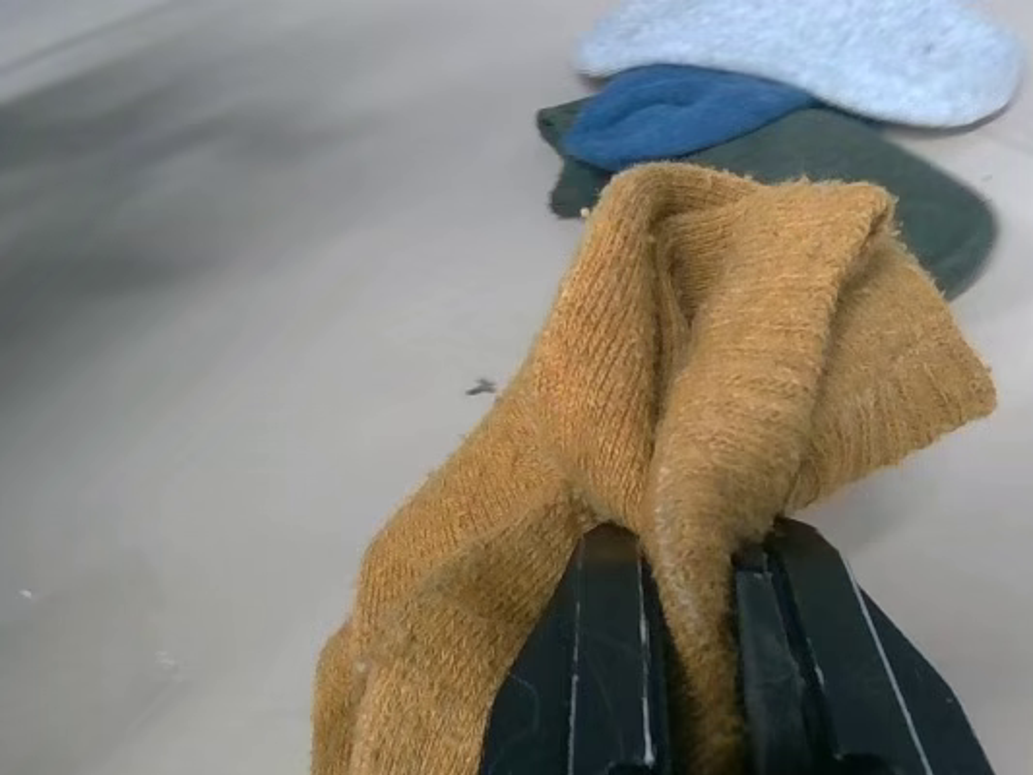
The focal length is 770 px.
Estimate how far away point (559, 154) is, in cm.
29.2
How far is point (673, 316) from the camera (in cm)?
9.8
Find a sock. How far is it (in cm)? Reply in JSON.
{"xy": [656, 111], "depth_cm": 27.7}
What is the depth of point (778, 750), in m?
0.060
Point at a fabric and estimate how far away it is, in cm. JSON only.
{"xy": [919, 62], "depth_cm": 27.1}
